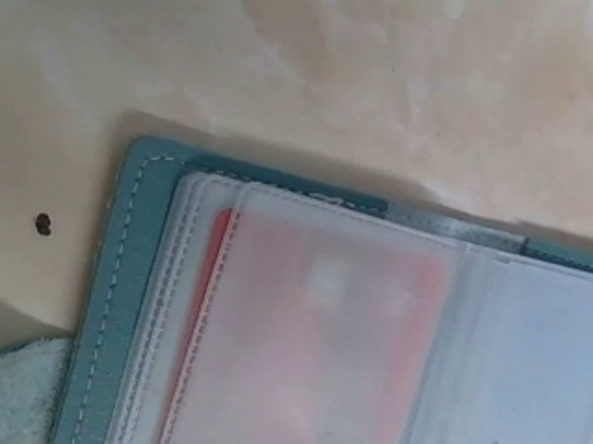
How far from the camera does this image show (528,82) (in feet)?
0.583

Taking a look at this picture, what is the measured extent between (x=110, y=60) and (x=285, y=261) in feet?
0.167

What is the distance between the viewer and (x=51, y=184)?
138 millimetres

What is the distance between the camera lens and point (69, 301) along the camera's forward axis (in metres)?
0.143

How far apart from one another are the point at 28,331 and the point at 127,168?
0.118 ft

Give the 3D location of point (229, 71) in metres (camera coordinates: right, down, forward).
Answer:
(-0.013, -0.030, 0.148)

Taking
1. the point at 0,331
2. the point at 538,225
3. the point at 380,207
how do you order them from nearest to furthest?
the point at 0,331, the point at 380,207, the point at 538,225

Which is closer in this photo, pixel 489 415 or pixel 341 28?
pixel 341 28

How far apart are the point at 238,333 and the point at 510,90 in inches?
3.48

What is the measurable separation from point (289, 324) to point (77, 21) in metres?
0.070

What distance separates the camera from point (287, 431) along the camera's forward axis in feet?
0.506

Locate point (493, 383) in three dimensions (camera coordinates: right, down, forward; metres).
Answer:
(0.049, 0.040, 0.178)

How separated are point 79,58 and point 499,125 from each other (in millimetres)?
97

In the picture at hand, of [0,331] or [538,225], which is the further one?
[538,225]

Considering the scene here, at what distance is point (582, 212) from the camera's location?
0.630 ft

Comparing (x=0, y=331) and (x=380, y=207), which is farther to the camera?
(x=380, y=207)

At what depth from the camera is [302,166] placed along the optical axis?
15.8 centimetres

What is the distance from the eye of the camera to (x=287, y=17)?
151 mm

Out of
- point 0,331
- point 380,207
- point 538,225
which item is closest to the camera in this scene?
point 0,331

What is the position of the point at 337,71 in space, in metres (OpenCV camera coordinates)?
(0.009, -0.032, 0.157)

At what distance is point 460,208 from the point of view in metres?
0.176

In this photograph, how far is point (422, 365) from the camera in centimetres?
16.7

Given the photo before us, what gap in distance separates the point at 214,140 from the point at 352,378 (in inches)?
2.31
